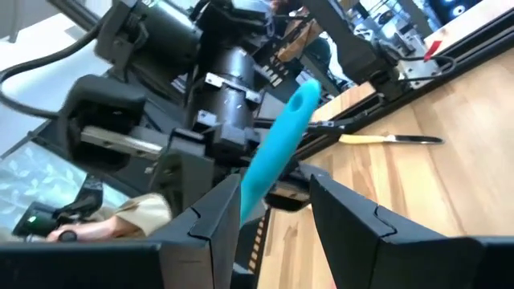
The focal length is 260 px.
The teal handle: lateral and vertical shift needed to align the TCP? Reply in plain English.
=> Approximately 0.1 cm left and 1.1 cm up.
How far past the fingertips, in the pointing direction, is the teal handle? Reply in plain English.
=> Looks like 1.2 cm.
